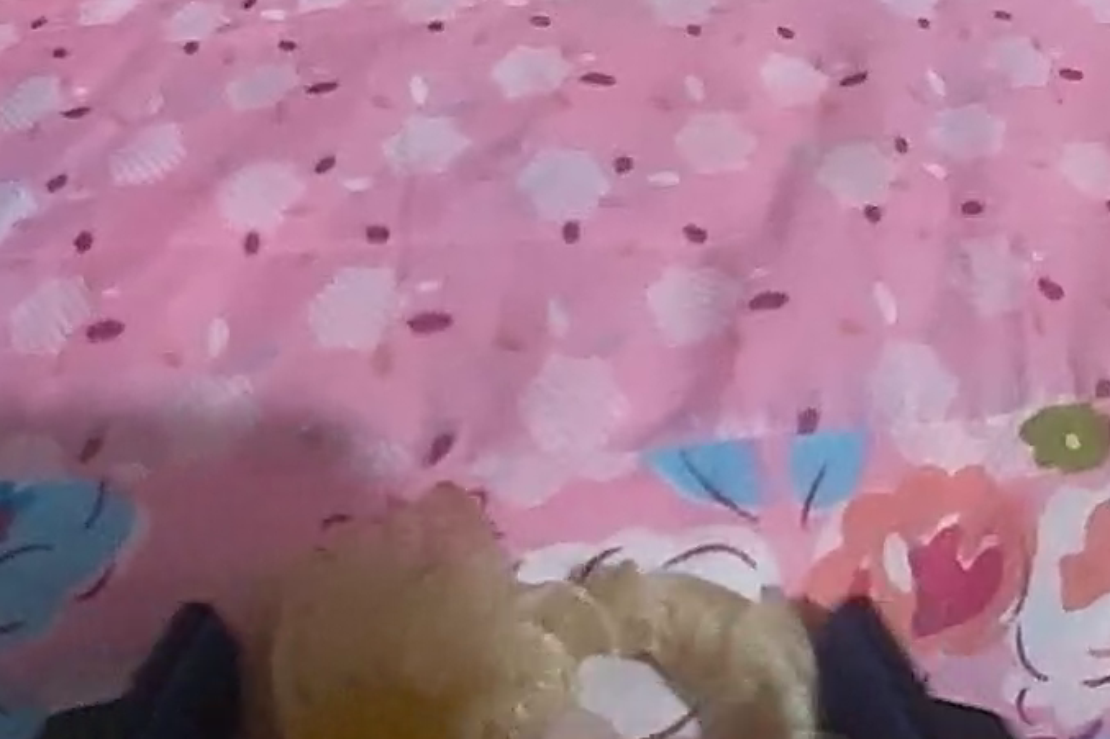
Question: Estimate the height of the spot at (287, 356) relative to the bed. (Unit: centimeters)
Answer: About 0.0 cm.

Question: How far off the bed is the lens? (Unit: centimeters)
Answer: About 11.7 cm.

